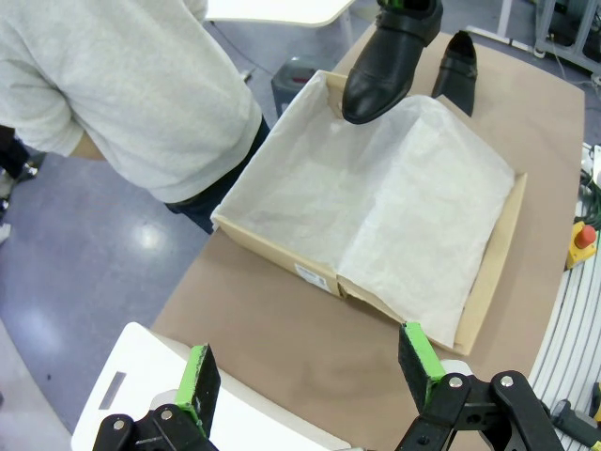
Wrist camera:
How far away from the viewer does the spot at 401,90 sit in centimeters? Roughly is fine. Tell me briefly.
Roughly 40cm from the viewpoint.
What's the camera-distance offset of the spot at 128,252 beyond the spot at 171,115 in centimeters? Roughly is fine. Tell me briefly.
Estimated 128cm.
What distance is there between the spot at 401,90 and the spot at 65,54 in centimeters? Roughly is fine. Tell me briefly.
The distance is about 48cm.
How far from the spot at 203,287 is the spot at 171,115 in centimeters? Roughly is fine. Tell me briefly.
approx 31cm
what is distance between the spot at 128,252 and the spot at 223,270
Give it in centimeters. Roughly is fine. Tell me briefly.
I get 151cm.
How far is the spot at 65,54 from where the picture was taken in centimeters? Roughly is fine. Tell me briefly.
Its depth is about 36cm.
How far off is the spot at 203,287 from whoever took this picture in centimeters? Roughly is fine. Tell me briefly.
The spot at 203,287 sits about 58cm away.
